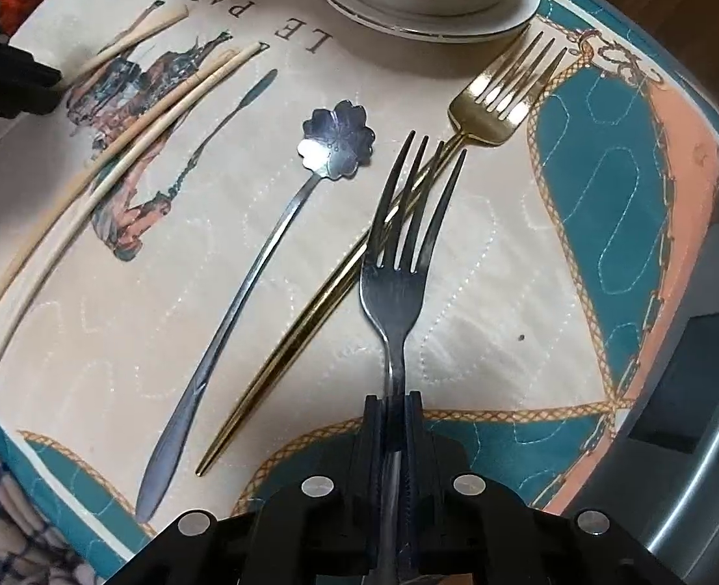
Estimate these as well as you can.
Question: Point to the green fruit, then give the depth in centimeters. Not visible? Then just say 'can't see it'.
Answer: can't see it

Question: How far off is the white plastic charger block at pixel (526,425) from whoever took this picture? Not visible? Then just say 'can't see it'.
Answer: can't see it

Question: At which pixel can you see a gold fork, and how far away, in centimeters? Not visible? Then just say 'can't see it'.
Answer: (497,88), 14.4 cm

Question: Point to a flower-headed spoon. Not visible? Then just say 'can't see it'.
Answer: (338,142)

